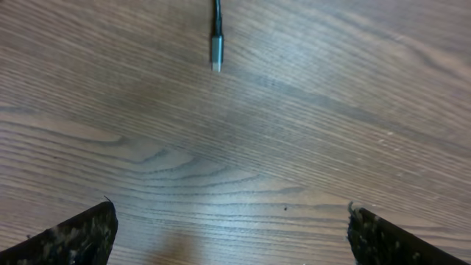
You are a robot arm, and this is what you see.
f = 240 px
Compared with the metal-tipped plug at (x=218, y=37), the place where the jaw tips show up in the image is lower.
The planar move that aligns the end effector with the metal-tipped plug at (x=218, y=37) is 1.4 centimeters left and 5.6 centimeters up.
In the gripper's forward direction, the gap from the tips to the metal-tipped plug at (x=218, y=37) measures 13.7 centimeters.
